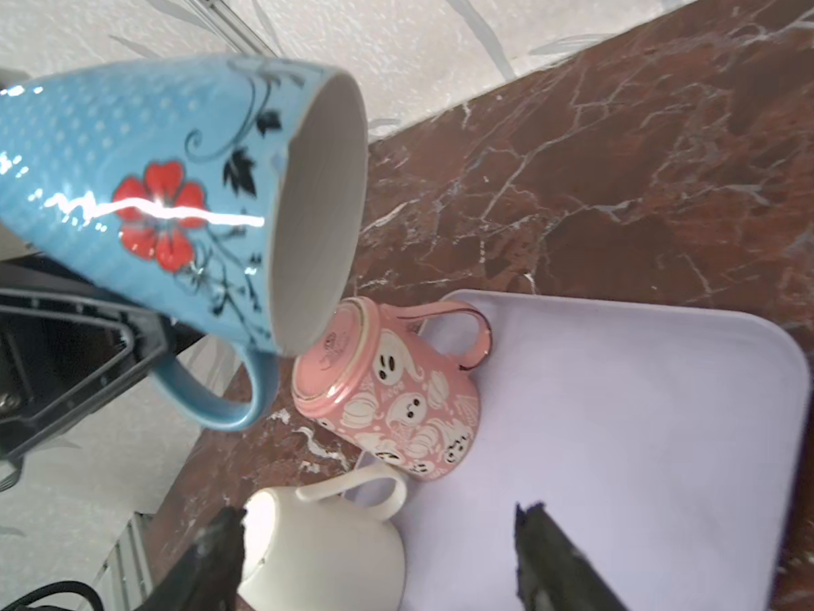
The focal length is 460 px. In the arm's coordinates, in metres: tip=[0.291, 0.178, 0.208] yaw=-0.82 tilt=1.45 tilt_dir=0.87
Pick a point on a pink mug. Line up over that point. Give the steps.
Pink mug: at (379, 388)
Spot straight below the gripper: below the image
Offset right in the image ≈ -0.088 m
Offset up in the image ≈ 0.141 m
Image right, in the arm's axes = (cos(yaw), sin(yaw)) = (cos(-0.82), sin(-0.82)) = (0.682, -0.731)
Image up, in the arm's axes = (-sin(yaw), cos(yaw)) = (0.731, 0.682)
Move = offset right × image right + offset up × image up = -0.088 × (0.682, -0.731) + 0.141 × (0.731, 0.682) = (0.043, 0.160) m
Goal = tip + move = (0.291, 0.178) + (0.043, 0.160) = (0.334, 0.338) m
Distance to move = √(0.043² + 0.160²) = 0.166 m
Lined up before moving (within 0.02 m)? 0.166 ≥ 0.02, so no
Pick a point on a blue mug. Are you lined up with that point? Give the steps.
Blue mug: at (181, 177)
Spot straight below the gripper: below the image
Offset right in the image ≈ 0.002 m
Offset up in the image ≈ 0.055 m
Image right, in the arm's axes = (cos(yaw), sin(yaw)) = (cos(-0.82), sin(-0.82)) = (0.682, -0.731)
Image up, in the arm's axes = (-sin(yaw), cos(yaw)) = (0.731, 0.682)
Move = offset right × image right + offset up × image up = 0.002 × (0.682, -0.731) + 0.055 × (0.731, 0.682) = (0.042, 0.036) m
Goal = tip + move = (0.291, 0.178) + (0.042, 0.036) = (0.333, 0.214) m
Distance to move = √(0.042² + 0.036²) = 0.055 m
Lined up (within 0.02 m)? 0.055 ≥ 0.02, so no
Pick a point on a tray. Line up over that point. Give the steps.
Tray: at (644, 408)
Spot straight below the gripper: below the image
Offset right in the image ≈ 0.029 m
Offset up in the image ≈ 0.115 m
Image right, in the arm's axes = (cos(yaw), sin(yaw)) = (cos(-0.82), sin(-0.82)) = (0.682, -0.731)
Image up, in the arm's axes = (-sin(yaw), cos(yaw)) = (0.731, 0.682)
Move = offset right × image right + offset up × image up = 0.029 × (0.682, -0.731) + 0.115 × (0.731, 0.682) = (0.104, 0.057) m
Goal = tip + move = (0.291, 0.178) + (0.104, 0.057) = (0.395, 0.235) m
Distance to move = √(0.104² + 0.057²) = 0.119 m
Lined up before moving (within 0.02 m)? 0.119 ≥ 0.02, so no
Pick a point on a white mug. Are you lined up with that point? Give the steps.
White mug: at (325, 548)
Spot straight below the gripper: below the image
Offset right in the image ≈ -0.164 m
Offset up in the image ≈ 0.084 m
Image right, in the arm's axes = (cos(yaw), sin(yaw)) = (cos(-0.82), sin(-0.82)) = (0.682, -0.731)
Image up, in the arm's axes = (-sin(yaw), cos(yaw)) = (0.731, 0.682)
Move = offset right × image right + offset up × image up = -0.164 × (0.682, -0.731) + 0.084 × (0.731, 0.682) = (-0.050, 0.177) m
Goal = tip + move = (0.291, 0.178) + (-0.050, 0.177) = (0.241, 0.355) m
Distance to move = √((-0.050)² + 0.177²) = 0.184 m
Lined up (within 0.02 m)? 0.184 ≥ 0.02, so no
